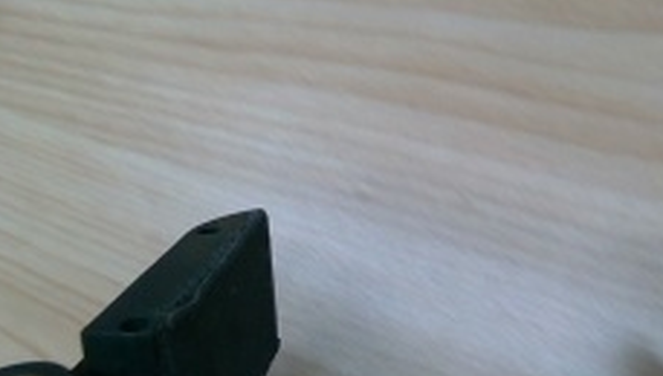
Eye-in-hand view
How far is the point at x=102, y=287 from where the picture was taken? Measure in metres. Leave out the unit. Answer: 0.124
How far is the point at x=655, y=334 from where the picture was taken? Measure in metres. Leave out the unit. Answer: 0.105
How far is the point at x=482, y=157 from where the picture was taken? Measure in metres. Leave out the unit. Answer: 0.131
